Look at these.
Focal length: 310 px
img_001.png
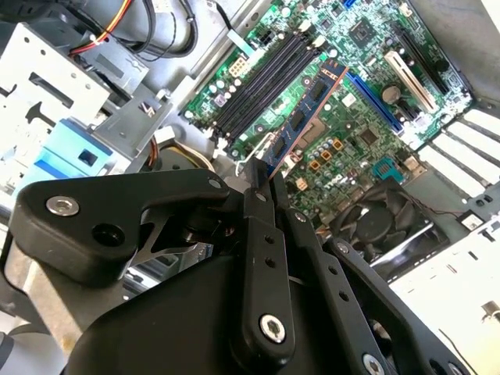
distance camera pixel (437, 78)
33.5 cm
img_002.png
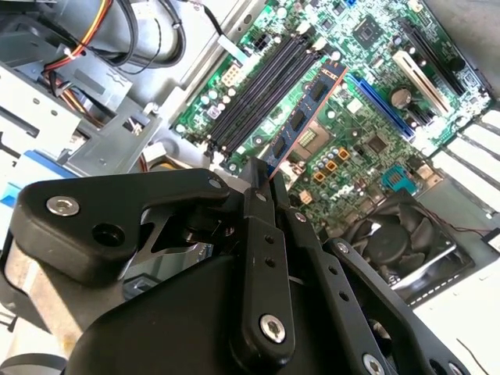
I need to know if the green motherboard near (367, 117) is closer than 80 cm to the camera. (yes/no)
Yes
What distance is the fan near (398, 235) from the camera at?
28.8 cm
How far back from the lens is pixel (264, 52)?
29.2 cm
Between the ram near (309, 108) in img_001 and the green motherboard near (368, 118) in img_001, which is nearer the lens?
The ram
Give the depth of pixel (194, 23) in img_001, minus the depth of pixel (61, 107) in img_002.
14.3 cm
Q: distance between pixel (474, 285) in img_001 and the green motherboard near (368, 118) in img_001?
39.4 cm
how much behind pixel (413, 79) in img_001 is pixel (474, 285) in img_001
20.4 cm
